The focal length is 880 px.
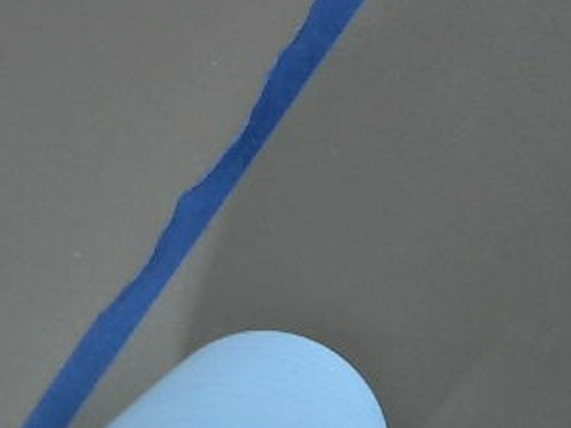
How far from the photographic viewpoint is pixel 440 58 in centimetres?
20.8

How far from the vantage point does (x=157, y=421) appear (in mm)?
154

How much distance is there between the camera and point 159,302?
23.2cm

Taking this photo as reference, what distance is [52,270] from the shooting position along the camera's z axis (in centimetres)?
23.6

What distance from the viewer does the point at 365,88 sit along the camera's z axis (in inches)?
8.39

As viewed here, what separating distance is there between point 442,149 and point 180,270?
0.241ft

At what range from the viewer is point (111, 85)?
8.89 inches

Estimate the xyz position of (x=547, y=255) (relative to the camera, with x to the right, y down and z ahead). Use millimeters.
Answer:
(63, 10, 210)

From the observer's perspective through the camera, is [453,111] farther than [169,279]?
No

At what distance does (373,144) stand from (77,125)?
77mm

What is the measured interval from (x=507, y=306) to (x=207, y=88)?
91 millimetres

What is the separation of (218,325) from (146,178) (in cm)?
4.2

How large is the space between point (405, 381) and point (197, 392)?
7.2 centimetres

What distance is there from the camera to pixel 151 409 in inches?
6.35

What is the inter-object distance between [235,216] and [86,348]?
0.177ft

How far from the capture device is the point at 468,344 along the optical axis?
21.7 centimetres

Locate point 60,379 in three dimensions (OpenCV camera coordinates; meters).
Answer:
(-0.059, 0.043, 0.240)

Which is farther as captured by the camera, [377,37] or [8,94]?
[8,94]

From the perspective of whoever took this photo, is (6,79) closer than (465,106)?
No

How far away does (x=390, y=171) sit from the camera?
0.704ft

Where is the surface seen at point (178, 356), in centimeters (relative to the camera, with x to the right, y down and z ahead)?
(-2.7, 3.6, 23.2)
